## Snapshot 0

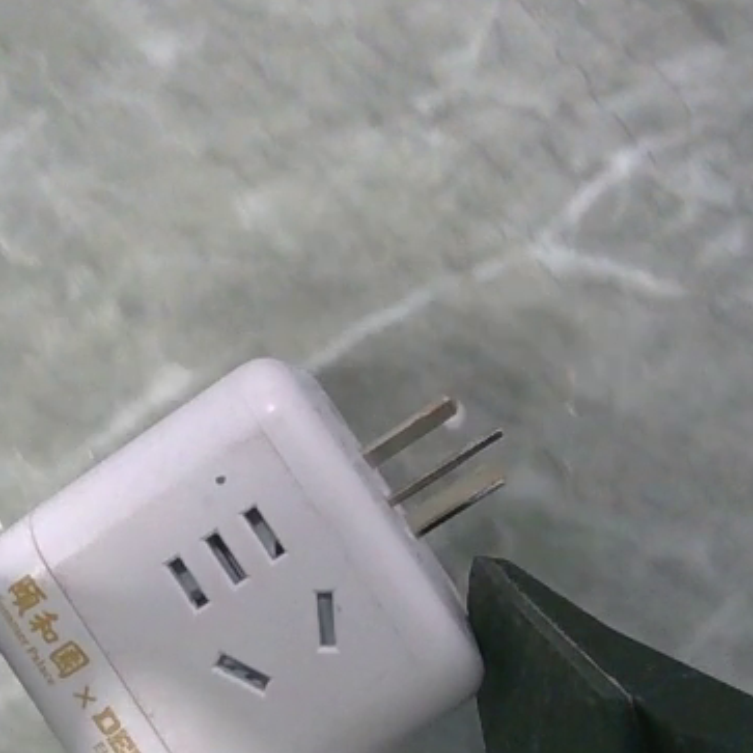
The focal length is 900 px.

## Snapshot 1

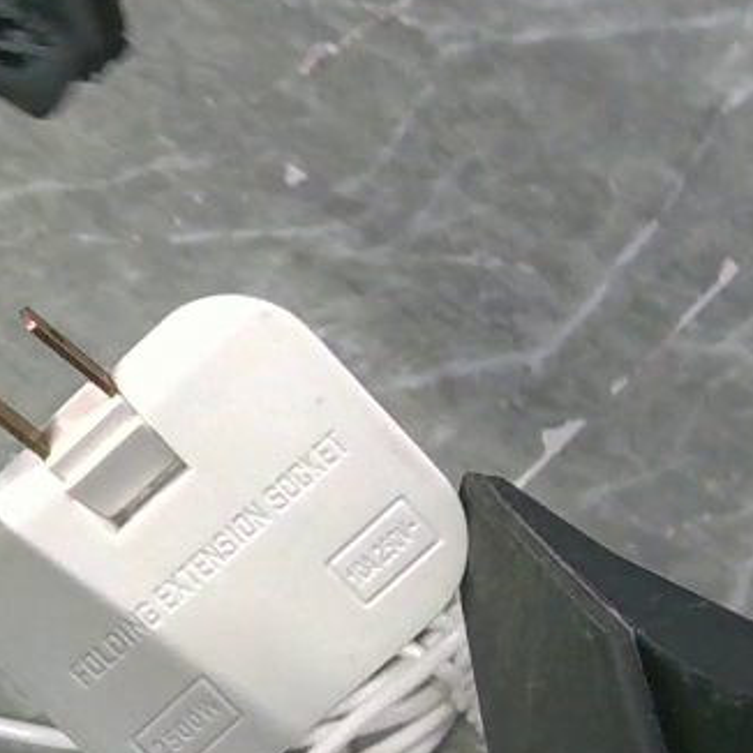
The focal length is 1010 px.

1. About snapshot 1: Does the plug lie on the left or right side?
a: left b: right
a
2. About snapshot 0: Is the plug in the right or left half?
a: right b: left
b
